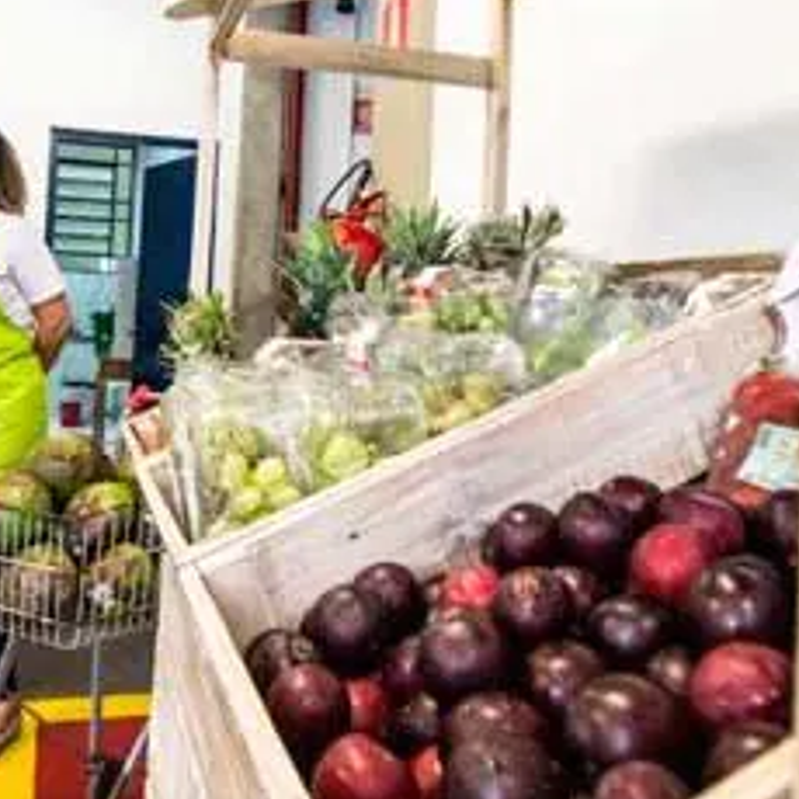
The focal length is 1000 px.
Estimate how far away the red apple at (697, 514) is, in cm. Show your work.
Edge pixels: (663, 496), (745, 544)
Real span ≈ 6.8 cm
Span in pixels = √((745 - 663)² + (544 - 496)²) = 95 px
Distance = focal length · real span / span in pixels = 1000 · 6.8 / 95 = 71.6 cm
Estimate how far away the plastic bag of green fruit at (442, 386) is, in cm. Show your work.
Edge pixels: (374, 366), (525, 366)
Real span ≈ 19.3 cm
Span in pixels = 525 - 374 = 151 px
Distance = focal length · real span / span in pixels = 1000 · 19.3 / 151 = 127.8 cm
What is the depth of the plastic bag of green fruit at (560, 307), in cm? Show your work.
Edge pixels: (568, 249), (539, 383)
Real span ≈ 18.9 cm
Span in pixels = √((568 - 539)² + (383 - 249)²) = 137 px
Distance = focal length · real span / span in pixels = 1000 · 18.9 / 137 = 138.0 cm
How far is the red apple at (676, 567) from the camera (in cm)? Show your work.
Edge pixels: (629, 558), (712, 558)
Real span ≈ 5.7 cm
Span in pixels = 712 - 629 = 83 px
Distance = focal length · real span / span in pixels = 1000 · 5.7 / 83 = 68.7 cm
